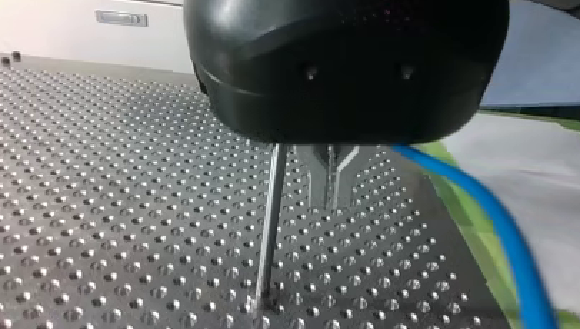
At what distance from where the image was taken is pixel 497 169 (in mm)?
487

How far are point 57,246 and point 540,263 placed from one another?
0.343 m

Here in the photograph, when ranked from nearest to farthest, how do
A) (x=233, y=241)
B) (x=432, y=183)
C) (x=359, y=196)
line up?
(x=233, y=241) < (x=359, y=196) < (x=432, y=183)

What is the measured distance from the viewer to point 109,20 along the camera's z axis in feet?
3.450

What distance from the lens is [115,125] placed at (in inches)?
17.97

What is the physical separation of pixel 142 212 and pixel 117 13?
0.874 m

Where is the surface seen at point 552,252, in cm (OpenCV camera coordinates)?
(21.2, 7.1, 34.6)

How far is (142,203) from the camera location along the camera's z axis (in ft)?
1.094

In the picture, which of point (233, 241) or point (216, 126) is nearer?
point (233, 241)

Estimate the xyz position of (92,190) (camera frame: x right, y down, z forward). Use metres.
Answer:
(-0.153, 0.021, 0.340)

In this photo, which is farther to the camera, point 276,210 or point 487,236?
point 487,236

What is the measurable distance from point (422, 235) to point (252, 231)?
0.438 feet

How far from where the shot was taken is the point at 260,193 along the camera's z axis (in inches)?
14.52

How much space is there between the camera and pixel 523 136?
60.7 centimetres

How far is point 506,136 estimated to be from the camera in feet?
1.947

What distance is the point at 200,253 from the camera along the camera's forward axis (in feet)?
0.956

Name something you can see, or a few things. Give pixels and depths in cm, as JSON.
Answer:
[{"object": "post", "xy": [270, 221], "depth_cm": 23.1}]

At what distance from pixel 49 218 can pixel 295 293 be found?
18.0 cm
